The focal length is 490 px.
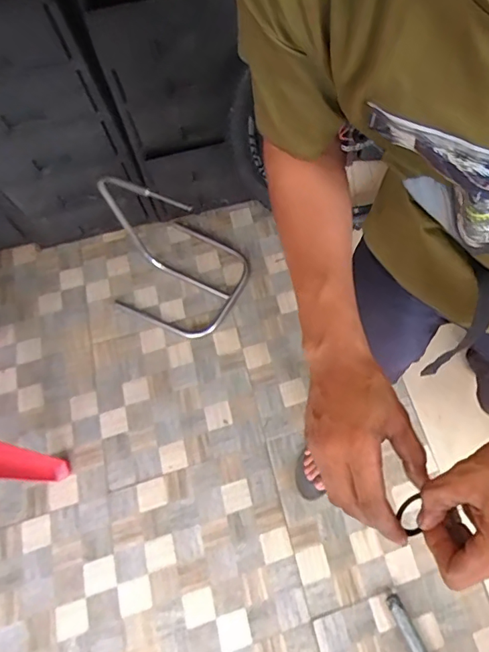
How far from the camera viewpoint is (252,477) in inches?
50.32

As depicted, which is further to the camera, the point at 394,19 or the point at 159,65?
the point at 159,65

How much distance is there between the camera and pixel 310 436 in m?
0.428

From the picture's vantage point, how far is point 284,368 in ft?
4.504

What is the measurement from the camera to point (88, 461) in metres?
1.346

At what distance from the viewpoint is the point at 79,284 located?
155.1 centimetres

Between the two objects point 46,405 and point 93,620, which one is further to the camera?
point 46,405

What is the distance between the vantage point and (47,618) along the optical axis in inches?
48.77

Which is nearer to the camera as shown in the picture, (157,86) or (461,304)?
(461,304)

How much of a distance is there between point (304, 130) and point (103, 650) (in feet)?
4.023

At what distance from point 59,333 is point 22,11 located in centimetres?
84.5

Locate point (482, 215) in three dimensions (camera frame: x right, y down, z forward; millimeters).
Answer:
(176, -81, 330)

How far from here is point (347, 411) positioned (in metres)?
0.394

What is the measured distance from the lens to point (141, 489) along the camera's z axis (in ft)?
4.306

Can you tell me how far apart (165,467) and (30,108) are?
91.1 centimetres

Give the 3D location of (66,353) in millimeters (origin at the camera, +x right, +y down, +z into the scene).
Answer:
(-483, 67, 1492)

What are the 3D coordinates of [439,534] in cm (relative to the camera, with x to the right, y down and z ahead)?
(15.1, 15.8, 37.3)

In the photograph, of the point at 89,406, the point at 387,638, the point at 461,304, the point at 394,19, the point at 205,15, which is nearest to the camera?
the point at 394,19

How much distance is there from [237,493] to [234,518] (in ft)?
0.178

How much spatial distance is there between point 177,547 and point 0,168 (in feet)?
3.333

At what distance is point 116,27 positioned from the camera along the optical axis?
952 millimetres

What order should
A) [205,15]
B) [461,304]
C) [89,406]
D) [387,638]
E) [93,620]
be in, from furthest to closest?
[89,406], [93,620], [387,638], [205,15], [461,304]

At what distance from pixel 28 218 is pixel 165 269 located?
39.3cm
